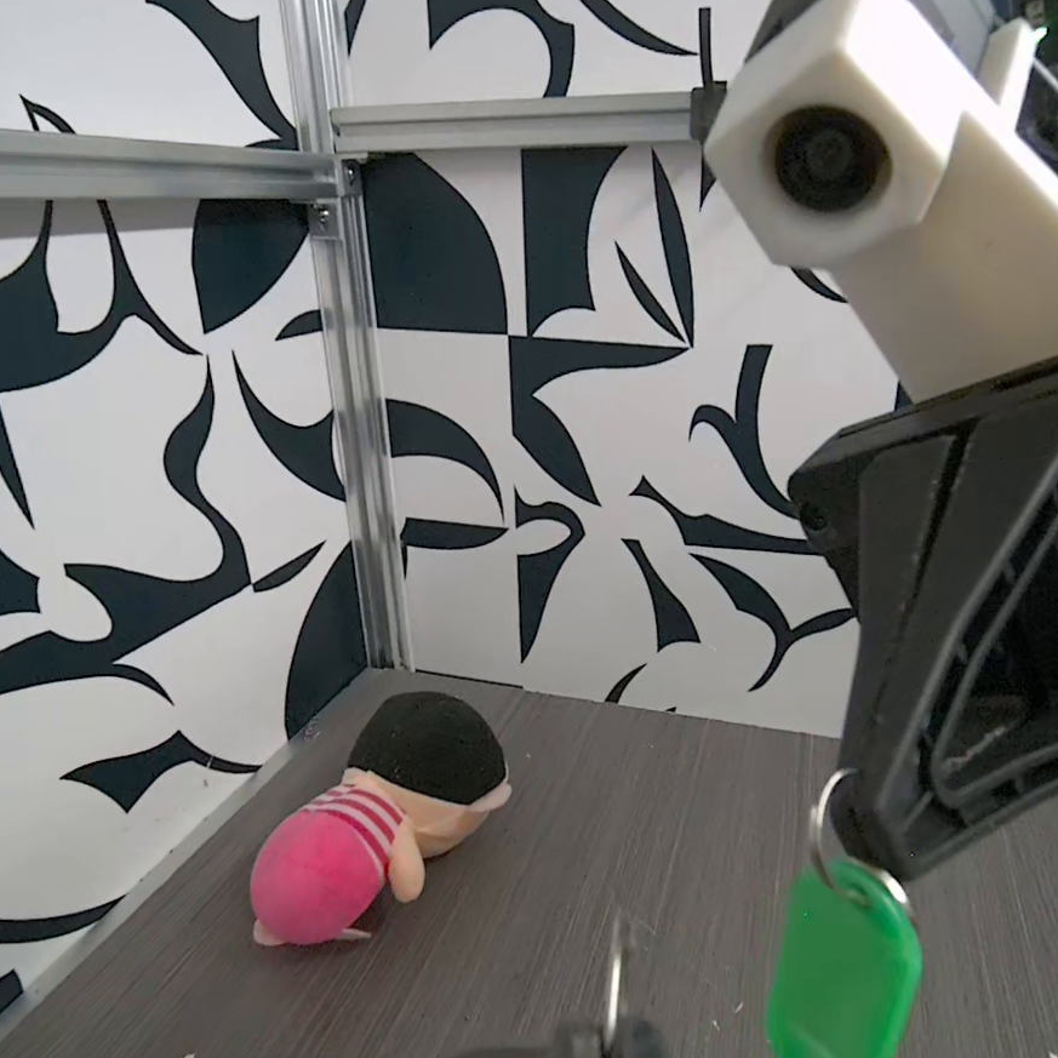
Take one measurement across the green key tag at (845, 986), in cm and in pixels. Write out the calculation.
Actual span ≈ 2.1 cm
Edges: (776, 972), (912, 1001)
Span in the image = √((912 − 776)² + (1001 − 972)²) = 139 px
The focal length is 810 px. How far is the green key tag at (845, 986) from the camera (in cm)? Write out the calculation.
Depth = focal length × actual span / span in the image = 810 × 2.1 / 139 = 12.2 cm
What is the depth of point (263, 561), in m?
0.69
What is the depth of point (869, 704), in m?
0.13
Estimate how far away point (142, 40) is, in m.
0.52
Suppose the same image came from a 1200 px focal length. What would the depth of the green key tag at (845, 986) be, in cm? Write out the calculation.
Depth = focal length × actual span / span in the image = 1200 × 2.1 / 139 = 18.1 cm
